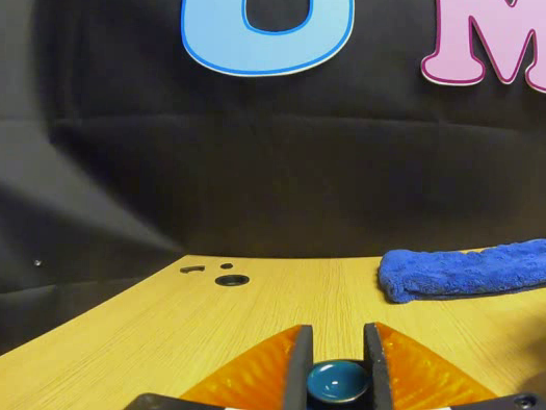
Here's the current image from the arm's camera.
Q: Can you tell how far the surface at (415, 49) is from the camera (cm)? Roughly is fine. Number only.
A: 45
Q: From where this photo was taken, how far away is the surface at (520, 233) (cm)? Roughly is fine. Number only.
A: 54
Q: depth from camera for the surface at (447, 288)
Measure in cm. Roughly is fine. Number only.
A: 38
